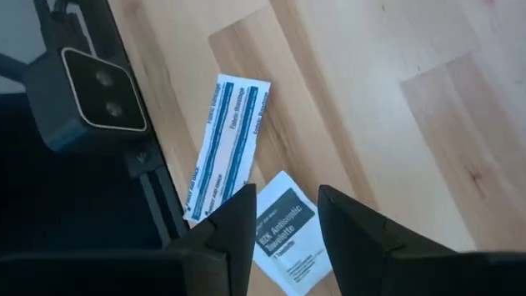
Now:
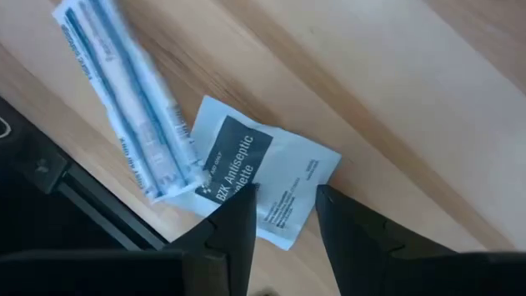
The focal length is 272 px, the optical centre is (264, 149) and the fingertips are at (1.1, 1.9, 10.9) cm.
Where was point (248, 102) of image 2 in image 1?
[310, 185]
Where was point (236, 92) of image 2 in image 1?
[306, 173]
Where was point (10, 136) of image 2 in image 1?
[144, 132]
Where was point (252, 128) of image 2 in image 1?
[304, 203]
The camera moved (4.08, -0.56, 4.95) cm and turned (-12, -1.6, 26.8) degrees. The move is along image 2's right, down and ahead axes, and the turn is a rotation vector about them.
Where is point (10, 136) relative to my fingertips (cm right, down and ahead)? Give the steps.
Match in image 1: (144, 132)
Lens distortion: small
With the camera's turn undone = (144, 132) rotated by (12, 1.6, -26.8) degrees = (143, 131)
Disparity in x = 143 - 10 = 133 px
Pixels from centre = 143 - 264 = -121 px
Depth = (focal length * move right - pixels from centre * move ahead) / disparity = (272 * 4.08 - (-121) * 4.95) / 133 = (1109.76 - (-598.95)) / 133 = 1708.71 / 133 = 12.8 cm
Right of the camera ~ -12.1 cm
Down from the camera ~ -0.7 cm
From the fingertips = (right, down, depth) - fingertips = (-12.1, -0.7, 12.8) - (1.1, 1.9, 10.9) = (-13.2, -2.6, 1.9) cm
Between the fingers? no
